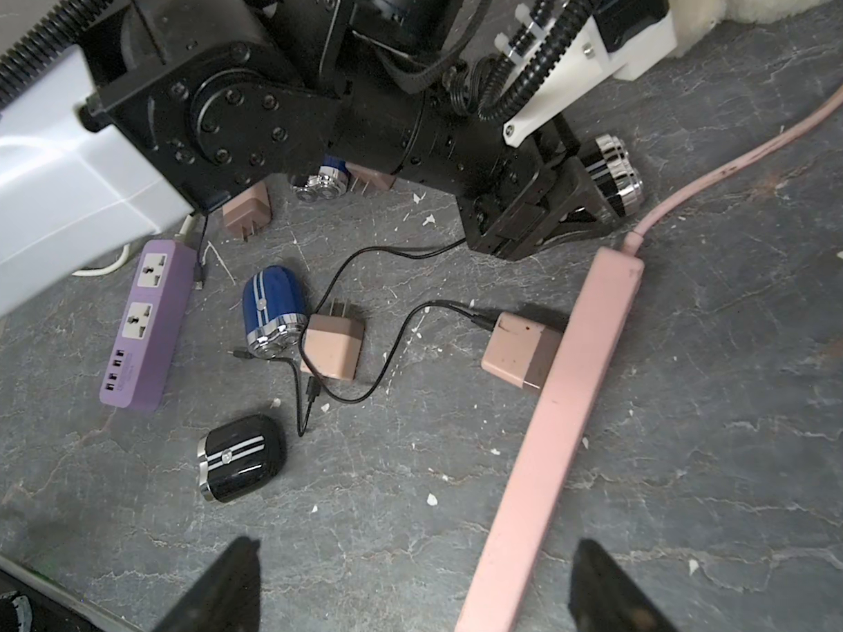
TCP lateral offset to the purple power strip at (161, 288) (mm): 256 left
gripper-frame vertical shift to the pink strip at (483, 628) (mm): 180 down
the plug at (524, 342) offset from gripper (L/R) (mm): 66 right
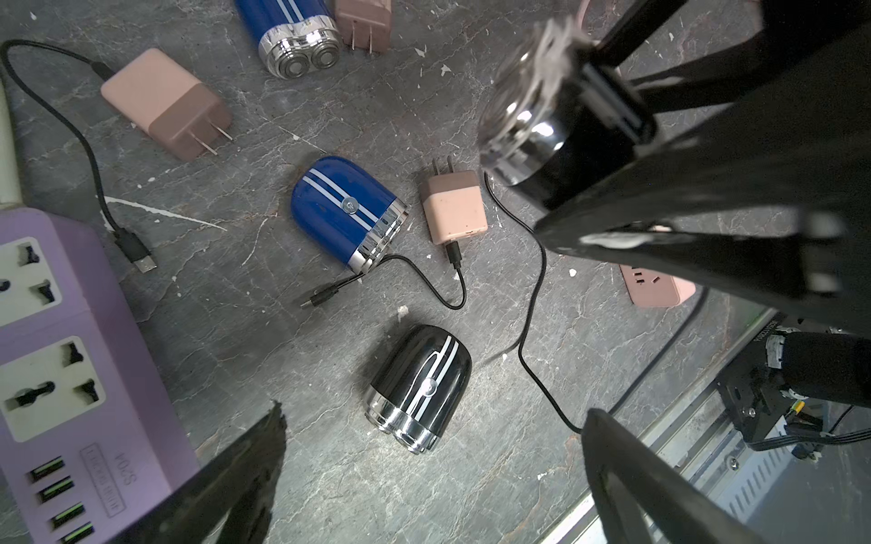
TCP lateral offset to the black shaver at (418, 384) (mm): 9 left
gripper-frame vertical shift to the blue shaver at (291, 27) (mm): 125 up
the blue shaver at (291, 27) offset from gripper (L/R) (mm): 92 left
